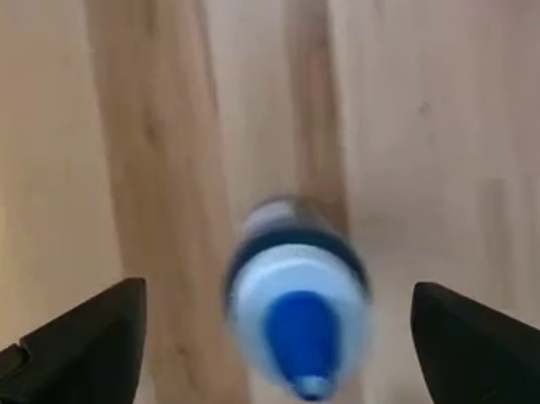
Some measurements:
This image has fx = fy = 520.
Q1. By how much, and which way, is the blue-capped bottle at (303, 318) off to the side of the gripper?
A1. 0.1 cm right.

